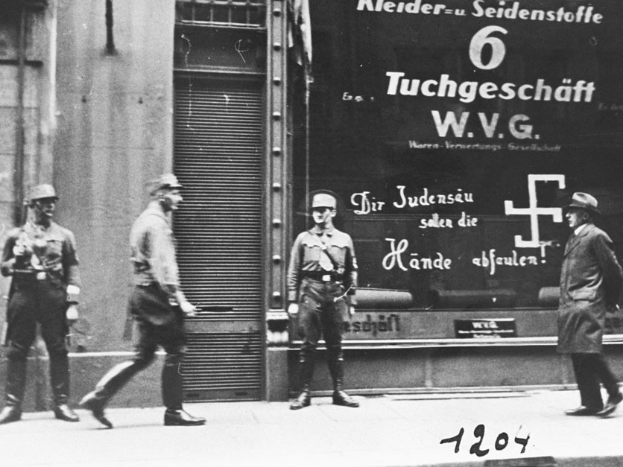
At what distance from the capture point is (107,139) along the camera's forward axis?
7.70m

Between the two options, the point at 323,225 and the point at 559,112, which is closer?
the point at 323,225

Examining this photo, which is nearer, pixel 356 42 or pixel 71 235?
pixel 71 235

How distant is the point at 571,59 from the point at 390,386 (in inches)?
190

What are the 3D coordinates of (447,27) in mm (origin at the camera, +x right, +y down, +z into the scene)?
(1727, -2620, 8965)

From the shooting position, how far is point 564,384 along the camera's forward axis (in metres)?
8.69

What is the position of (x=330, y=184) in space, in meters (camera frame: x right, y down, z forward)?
(0.23, -0.59, 8.54)

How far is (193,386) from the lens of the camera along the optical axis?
8005mm

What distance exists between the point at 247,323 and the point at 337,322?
1.13 m

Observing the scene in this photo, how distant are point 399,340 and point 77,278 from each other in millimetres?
3752

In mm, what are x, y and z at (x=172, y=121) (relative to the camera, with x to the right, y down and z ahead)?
(-1556, -1251, 7899)

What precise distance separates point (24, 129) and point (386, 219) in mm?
4248

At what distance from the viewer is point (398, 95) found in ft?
28.9

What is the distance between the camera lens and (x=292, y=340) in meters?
8.17

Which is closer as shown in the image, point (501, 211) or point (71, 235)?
point (71, 235)

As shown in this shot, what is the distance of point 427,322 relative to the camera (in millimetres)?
8581

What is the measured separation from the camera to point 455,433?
6.39m

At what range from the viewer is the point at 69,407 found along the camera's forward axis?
7.34 metres

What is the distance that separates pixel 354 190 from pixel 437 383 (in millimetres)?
2535

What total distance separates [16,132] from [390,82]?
4.40m

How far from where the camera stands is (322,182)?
852 centimetres
